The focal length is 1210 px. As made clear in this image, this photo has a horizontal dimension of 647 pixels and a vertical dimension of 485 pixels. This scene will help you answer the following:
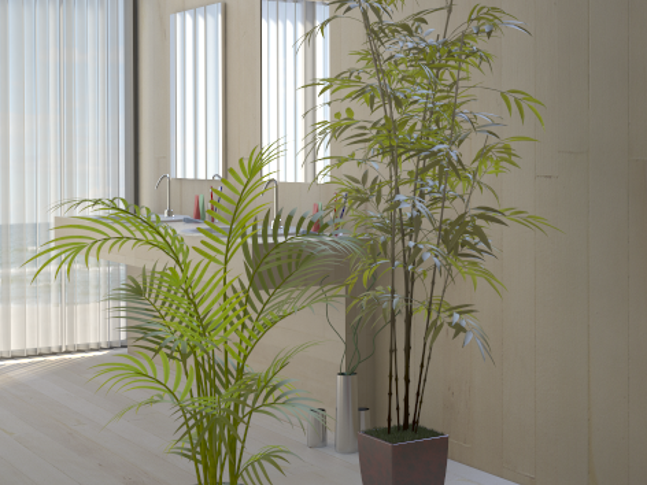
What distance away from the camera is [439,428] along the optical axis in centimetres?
449

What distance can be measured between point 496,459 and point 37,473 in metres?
1.59

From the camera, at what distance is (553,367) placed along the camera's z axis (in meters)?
3.89

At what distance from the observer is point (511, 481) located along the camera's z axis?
4115mm

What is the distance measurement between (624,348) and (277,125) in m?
2.40

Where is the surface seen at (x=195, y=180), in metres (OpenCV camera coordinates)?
(-0.65, -0.33, 6.37)

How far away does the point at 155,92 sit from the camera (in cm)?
681

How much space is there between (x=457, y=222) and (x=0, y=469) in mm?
2038

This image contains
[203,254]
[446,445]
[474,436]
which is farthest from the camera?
[474,436]

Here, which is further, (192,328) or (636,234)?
(636,234)

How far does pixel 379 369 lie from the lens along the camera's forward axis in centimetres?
484

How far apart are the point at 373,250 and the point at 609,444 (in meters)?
0.95

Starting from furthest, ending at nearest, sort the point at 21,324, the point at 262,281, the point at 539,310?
the point at 21,324 > the point at 539,310 > the point at 262,281

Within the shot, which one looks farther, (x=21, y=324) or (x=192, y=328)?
(x=21, y=324)

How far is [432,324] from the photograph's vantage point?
139 inches

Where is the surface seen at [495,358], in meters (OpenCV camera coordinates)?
(0.59, 0.40, 4.16)

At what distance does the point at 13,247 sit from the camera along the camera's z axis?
22.0 ft

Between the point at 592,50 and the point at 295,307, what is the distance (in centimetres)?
131

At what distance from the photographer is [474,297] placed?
426cm

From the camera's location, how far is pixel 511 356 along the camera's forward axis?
4.08 metres

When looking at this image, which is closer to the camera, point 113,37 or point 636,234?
point 636,234

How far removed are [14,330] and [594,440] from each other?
3.89 metres

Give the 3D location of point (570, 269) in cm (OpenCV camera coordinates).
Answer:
(78, 9, 379)
